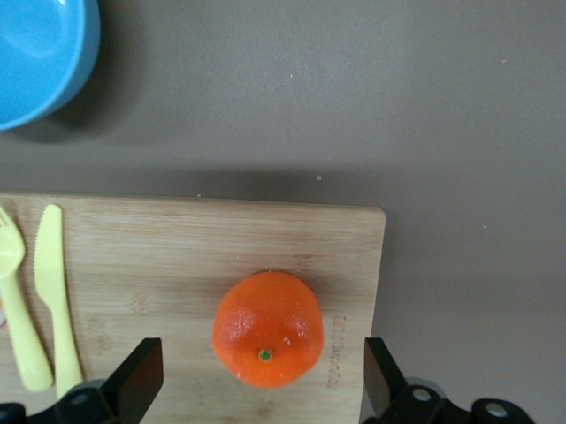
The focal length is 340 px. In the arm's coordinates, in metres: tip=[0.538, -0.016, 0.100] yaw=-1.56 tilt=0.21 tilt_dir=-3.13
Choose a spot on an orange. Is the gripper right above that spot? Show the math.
Orange: at (268, 331)
Where the gripper would land: (269, 286)
Error right in the picture ~ 0.000 m
Error up in the picture ~ -0.018 m
Picture right, in the arm's axes = (cos(yaw), sin(yaw)) = (cos(-1.56), sin(-1.56)) = (0.011, -1.000)
Picture up, in the arm's axes = (-sin(yaw), cos(yaw)) = (1.000, 0.011)
Move = error right * picture right + error up * picture up = 0.000 * (0.011, -1.000) + (-0.018) * (1.000, 0.011) = (-0.018, 0.000) m
Target = tip + move = (0.538, -0.016) + (-0.018, 0.000) = (0.520, -0.016) m
Length of the move = sqrt((-0.018)**2 + 0.000**2) = 0.018 m
Lined up (within 0.02 m)? 0.018 < 0.02, so yes
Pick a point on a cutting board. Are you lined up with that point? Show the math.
Cutting board: at (154, 264)
Where the gripper would land: (269, 286)
Error right in the picture ~ -0.086 m
Error up in the picture ~ 0.002 m
Picture right, in the arm's axes = (cos(yaw), sin(yaw)) = (cos(-1.56), sin(-1.56)) = (0.011, -1.000)
Picture up, in the arm's axes = (-sin(yaw), cos(yaw)) = (1.000, 0.011)
Move = error right * picture right + error up * picture up = -0.086 * (0.011, -1.000) + 0.002 * (1.000, 0.011) = (0.001, 0.086) m
Target = tip + move = (0.538, -0.016) + (0.001, 0.086) = (0.539, 0.070) m
Length of the move = sqrt(0.001**2 + 0.086**2) = 0.086 m
Lined up (within 0.02 m)? 0.086 >= 0.02, so no
